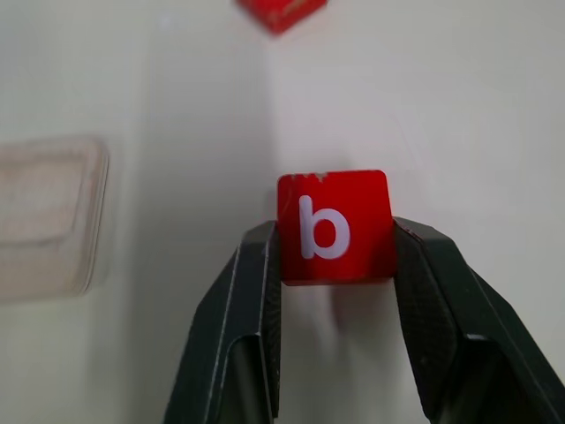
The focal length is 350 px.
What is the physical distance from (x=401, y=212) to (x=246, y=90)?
0.244 ft

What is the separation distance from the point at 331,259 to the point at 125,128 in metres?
0.092

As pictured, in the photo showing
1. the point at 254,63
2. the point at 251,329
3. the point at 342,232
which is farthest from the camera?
the point at 254,63

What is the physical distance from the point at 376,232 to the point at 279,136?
4.9cm

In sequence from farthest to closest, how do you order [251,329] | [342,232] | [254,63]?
[254,63]
[342,232]
[251,329]

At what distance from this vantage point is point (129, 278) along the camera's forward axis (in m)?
0.108

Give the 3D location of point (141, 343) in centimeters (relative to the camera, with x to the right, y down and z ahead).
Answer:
(-4.0, 3.8, 10.1)

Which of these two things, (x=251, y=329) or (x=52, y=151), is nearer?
(x=251, y=329)

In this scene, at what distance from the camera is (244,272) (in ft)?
0.243

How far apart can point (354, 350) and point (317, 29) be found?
123 millimetres

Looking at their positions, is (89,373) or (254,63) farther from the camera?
(254,63)

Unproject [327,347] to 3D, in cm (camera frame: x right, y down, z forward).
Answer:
(1.3, 3.6, 9.3)

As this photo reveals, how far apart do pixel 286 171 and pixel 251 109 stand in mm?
33

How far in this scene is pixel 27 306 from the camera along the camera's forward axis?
10.7 centimetres

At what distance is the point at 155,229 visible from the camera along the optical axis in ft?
0.373

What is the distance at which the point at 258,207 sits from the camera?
108 mm

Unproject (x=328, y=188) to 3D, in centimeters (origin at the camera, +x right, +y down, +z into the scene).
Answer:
(1.5, -0.7, 10.1)

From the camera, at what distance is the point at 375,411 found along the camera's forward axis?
0.088m

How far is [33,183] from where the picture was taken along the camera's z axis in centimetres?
12.2

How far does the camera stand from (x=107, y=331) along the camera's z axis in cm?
10.3

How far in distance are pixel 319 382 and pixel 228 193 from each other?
2.45 inches

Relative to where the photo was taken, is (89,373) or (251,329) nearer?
(251,329)

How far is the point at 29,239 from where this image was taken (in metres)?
0.114
